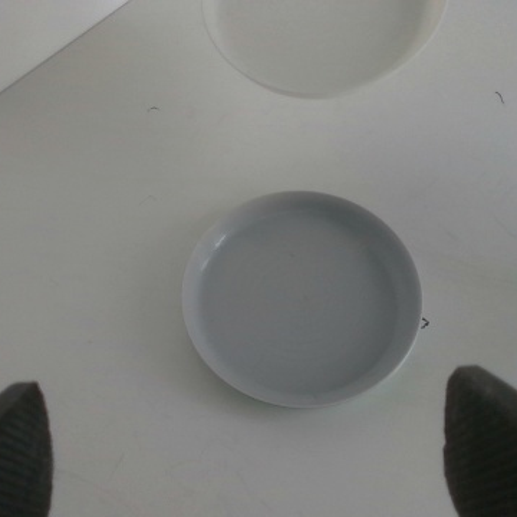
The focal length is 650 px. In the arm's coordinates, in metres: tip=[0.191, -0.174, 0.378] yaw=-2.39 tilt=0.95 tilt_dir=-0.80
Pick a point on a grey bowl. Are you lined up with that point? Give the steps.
Grey bowl: pixel (302, 296)
Where the gripper would land if lowered straight down: below the image
Gap right in the image ≈ 0.043 m
Gap up in the image ≈ 0.224 m
Image right, in the arm's axes = (cos(yaw), sin(yaw)) = (cos(-2.39), sin(-2.39)) = (-0.731, -0.683)
Image up, in the arm's axes = (-sin(yaw), cos(yaw)) = (0.683, -0.731)
Move = gap right · image right + gap up · image up = 0.043 · (-0.731, -0.683) + 0.224 · (0.683, -0.731) = (0.122, -0.193) m
Target = tip + move = (0.191, -0.174) + (0.122, -0.193) = (0.313, -0.367) m
Length of the move = √(0.122² + (-0.193)²) = 0.228 m
Lined up (within 0.02 m)? 0.228 ≥ 0.02, so no
